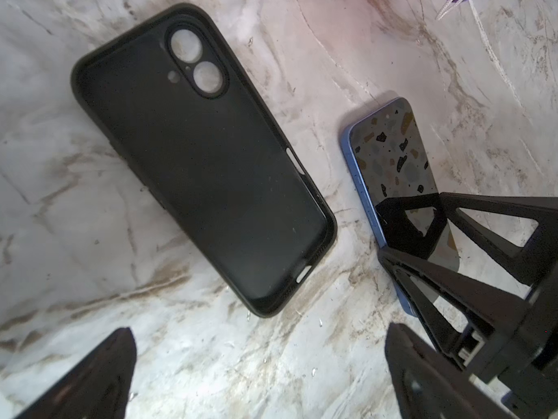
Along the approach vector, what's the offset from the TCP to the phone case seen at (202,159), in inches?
3.0 inches

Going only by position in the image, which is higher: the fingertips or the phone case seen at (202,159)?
the phone case seen at (202,159)

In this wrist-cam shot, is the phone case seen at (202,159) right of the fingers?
nope

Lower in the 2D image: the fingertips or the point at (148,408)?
the point at (148,408)

